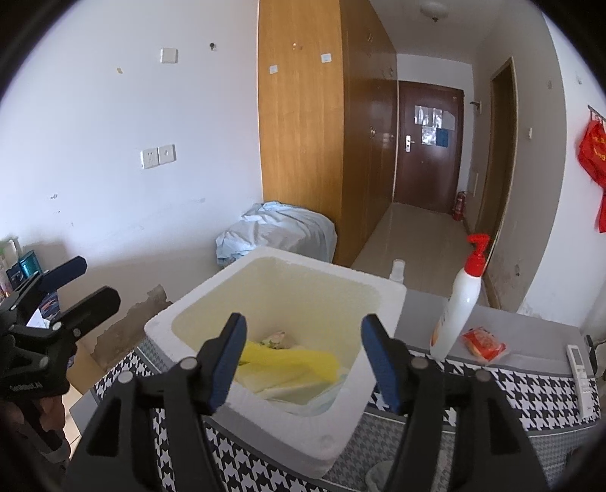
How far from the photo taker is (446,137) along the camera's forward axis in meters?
2.53

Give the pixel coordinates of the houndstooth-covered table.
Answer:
(530, 401)

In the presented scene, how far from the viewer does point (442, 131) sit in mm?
2513

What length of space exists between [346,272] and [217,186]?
45.16 inches

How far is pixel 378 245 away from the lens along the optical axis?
2143mm

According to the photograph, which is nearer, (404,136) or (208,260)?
(208,260)

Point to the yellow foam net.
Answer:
[299,360]

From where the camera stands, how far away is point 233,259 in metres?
1.18

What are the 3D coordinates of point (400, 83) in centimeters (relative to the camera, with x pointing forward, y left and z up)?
(244.6, -141.8, 252.5)

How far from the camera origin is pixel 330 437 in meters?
0.09

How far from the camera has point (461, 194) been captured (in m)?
2.65

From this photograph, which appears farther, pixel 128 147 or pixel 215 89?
pixel 215 89

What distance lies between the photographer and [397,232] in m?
2.42

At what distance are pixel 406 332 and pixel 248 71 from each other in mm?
1518

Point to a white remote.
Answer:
(580,363)

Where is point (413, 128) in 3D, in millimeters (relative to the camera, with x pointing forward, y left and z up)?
(2719, -1591, 1867)

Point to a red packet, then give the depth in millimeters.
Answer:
[485, 344], 262 millimeters

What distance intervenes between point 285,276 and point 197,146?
105.0cm

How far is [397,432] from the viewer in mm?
197

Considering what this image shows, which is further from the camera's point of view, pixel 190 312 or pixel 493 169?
pixel 493 169

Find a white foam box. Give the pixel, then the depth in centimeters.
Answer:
(333, 424), 9.7 centimeters

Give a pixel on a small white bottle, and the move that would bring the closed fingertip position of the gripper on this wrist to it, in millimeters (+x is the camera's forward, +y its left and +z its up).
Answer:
[398, 271], offset (169, -128, 18)

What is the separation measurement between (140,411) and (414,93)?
377.2cm
